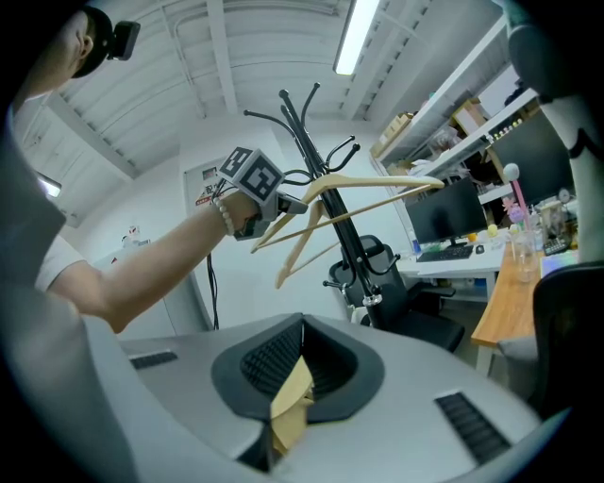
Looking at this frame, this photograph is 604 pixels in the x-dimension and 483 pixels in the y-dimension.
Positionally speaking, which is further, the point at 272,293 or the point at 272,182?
the point at 272,293

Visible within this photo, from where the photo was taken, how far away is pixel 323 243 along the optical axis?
104.3 cm

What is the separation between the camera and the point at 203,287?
835 millimetres

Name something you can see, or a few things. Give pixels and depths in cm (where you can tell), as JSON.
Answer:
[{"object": "rack", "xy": [333, 204], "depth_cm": 39.6}, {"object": "hanger", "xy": [364, 181]}]

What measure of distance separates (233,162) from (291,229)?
2.701ft

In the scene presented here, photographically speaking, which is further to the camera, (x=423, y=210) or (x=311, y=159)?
(x=423, y=210)

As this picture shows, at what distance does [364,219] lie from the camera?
1330 millimetres

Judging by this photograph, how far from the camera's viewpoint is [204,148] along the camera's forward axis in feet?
3.355

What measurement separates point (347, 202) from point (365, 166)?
0.623 m

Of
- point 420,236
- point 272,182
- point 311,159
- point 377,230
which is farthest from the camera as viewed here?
point 377,230

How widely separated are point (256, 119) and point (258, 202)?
156.0 centimetres

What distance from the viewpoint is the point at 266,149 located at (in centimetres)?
111.5

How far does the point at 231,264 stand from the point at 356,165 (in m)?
1.618

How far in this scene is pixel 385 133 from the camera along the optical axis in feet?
3.697

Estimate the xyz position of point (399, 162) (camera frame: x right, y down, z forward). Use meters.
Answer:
(1.066, -0.830, 1.250)

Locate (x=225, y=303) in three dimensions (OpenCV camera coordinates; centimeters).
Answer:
(-50.7, 42.8, 84.3)

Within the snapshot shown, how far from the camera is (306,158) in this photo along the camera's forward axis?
1.345 feet

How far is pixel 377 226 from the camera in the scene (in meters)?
1.341
